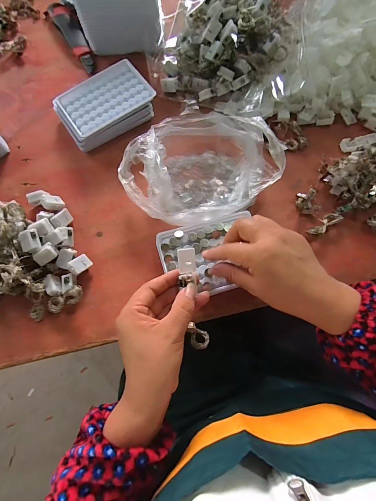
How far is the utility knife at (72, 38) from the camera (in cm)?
51.6
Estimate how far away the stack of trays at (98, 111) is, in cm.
44.8
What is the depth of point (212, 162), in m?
0.371
